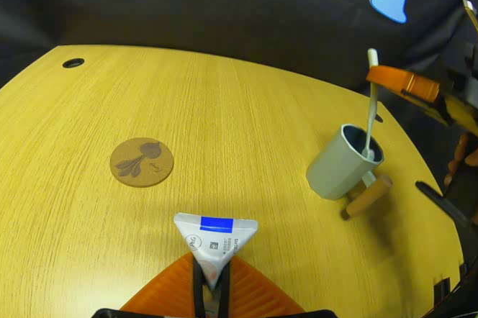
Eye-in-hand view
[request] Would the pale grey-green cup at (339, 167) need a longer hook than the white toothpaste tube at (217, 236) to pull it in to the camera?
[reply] Yes.
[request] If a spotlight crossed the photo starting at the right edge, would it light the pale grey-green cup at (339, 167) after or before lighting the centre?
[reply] Before.
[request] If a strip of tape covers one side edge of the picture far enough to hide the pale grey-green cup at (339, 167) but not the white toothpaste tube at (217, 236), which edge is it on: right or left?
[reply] Right.
